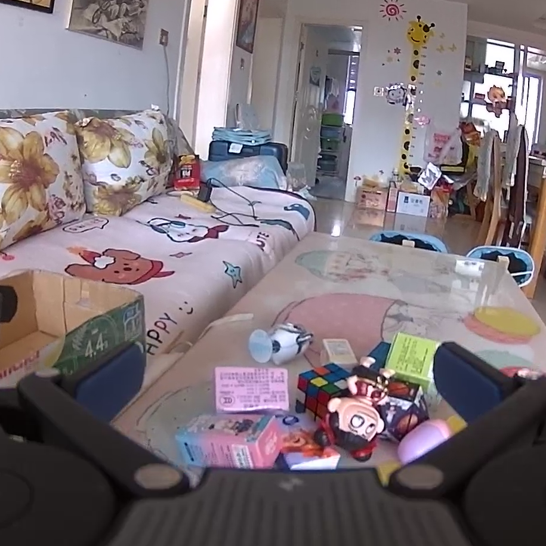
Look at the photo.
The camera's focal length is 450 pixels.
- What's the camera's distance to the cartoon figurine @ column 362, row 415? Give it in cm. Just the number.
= 37.9
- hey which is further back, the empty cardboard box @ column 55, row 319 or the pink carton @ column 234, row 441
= empty cardboard box
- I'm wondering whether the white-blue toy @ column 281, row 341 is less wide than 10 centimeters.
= Yes
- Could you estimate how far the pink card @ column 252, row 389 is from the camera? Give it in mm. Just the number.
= 396
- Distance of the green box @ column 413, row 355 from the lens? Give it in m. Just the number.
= 0.451
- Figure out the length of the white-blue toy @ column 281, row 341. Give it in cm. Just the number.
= 8.3
